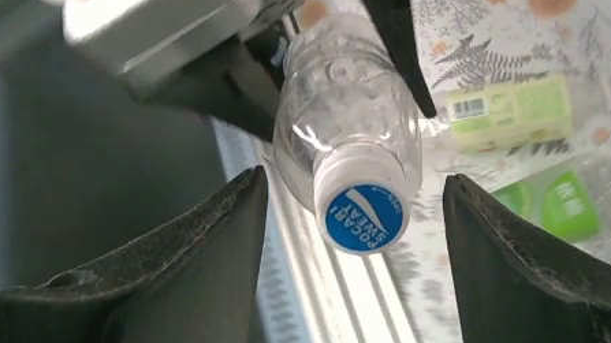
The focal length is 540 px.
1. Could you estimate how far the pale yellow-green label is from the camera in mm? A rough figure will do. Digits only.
447
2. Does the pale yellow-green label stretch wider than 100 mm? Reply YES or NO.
NO
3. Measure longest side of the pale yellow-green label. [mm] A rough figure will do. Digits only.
96
